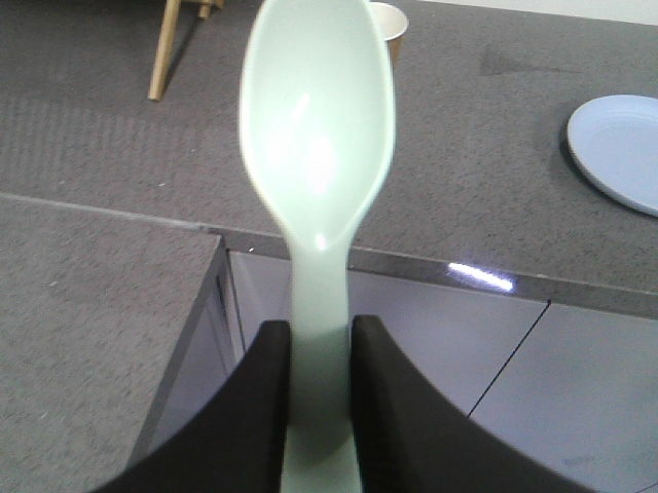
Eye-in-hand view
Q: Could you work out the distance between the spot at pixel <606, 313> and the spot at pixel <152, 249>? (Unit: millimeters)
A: 521 millimetres
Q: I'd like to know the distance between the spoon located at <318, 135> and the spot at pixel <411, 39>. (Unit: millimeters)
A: 806 millimetres
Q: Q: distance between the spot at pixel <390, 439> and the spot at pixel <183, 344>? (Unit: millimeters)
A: 479 millimetres
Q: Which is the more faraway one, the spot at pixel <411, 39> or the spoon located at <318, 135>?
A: the spot at pixel <411, 39>
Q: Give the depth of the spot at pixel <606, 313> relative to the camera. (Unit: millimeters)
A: 585 millimetres
